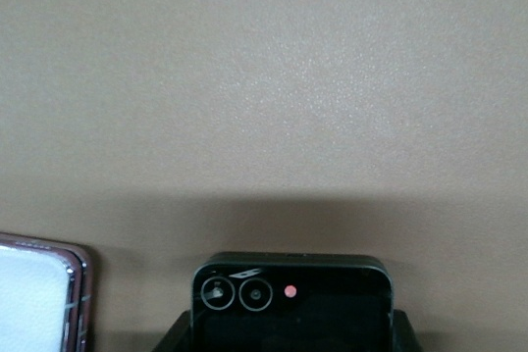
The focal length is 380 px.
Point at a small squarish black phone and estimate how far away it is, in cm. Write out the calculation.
Pixel: (292, 327)
Endpoints: (192, 332), (391, 332)
Apparent size = 391 − 192 = 199 px
Actual size ≈ 6.8 cm
Depth = focal length × actual size ÷ apparent size = 380 × 6.8 ÷ 199 = 13.0 cm
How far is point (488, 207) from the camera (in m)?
0.142
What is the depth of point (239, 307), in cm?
13.0
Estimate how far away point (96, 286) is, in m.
0.147
